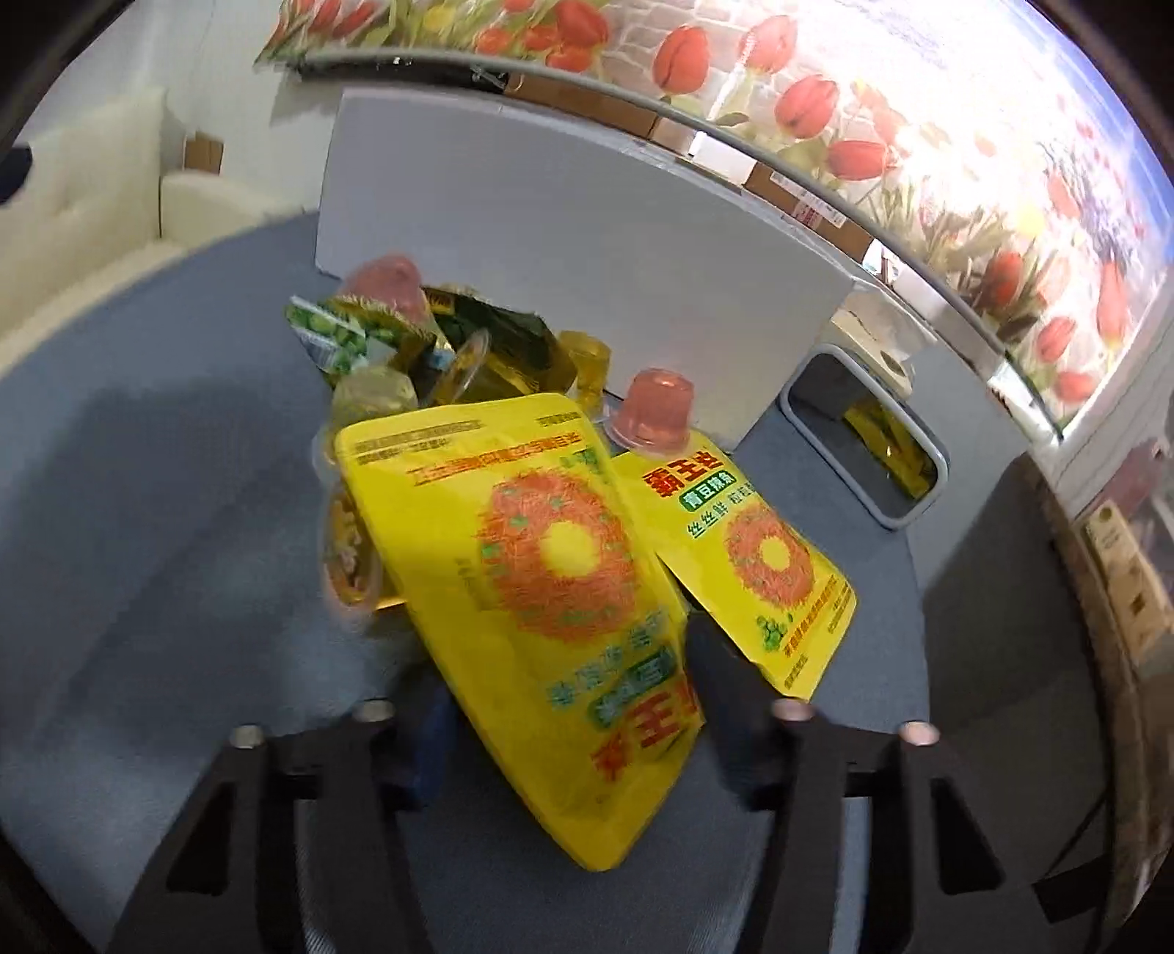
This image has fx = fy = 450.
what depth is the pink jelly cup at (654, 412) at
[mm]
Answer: 205 mm.
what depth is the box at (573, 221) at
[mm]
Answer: 181 mm.
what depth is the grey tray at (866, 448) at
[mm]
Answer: 340 mm.
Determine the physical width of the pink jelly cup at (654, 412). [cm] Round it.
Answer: 4 cm.
